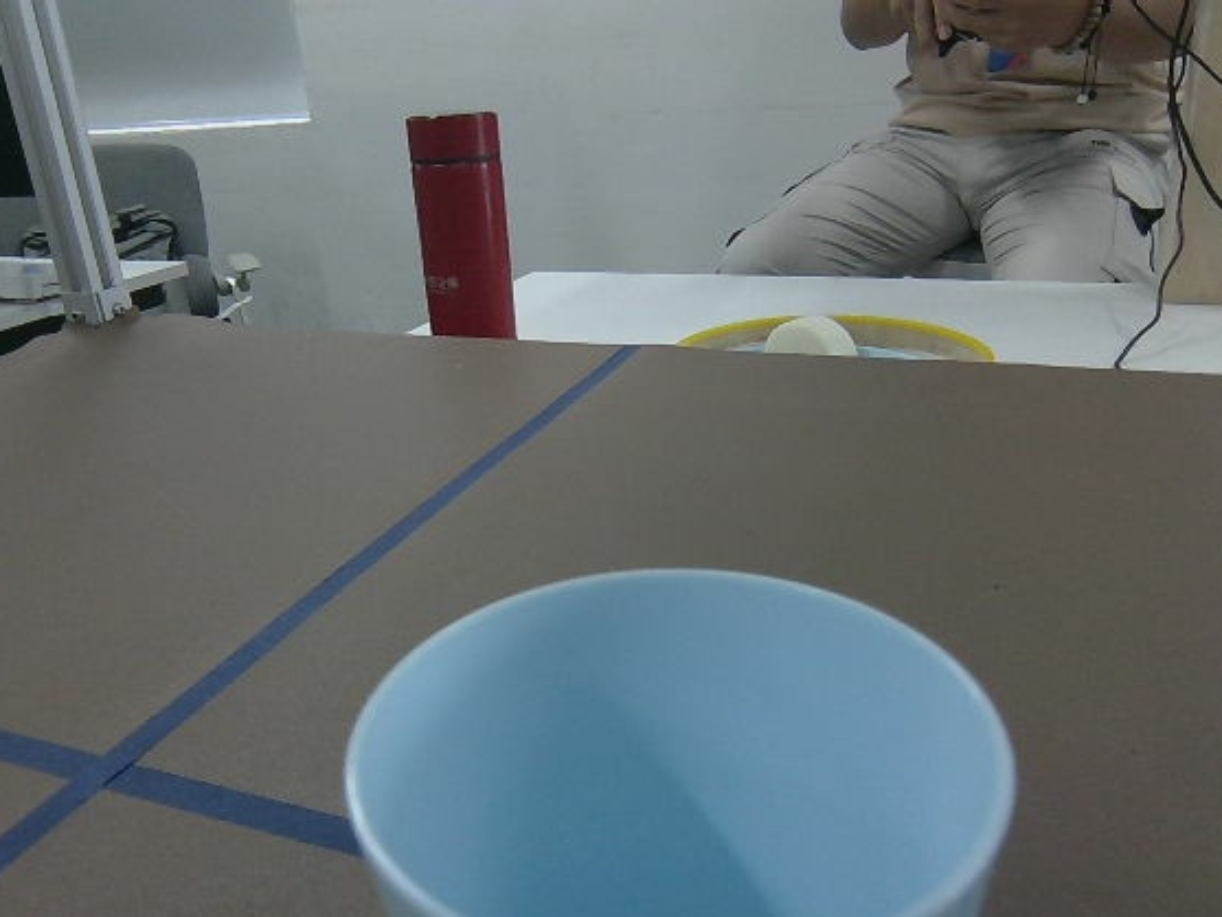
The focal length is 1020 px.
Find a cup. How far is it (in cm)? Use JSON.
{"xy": [672, 810], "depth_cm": 16.6}
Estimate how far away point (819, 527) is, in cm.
36.6
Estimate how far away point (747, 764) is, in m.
0.160
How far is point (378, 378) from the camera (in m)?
0.568
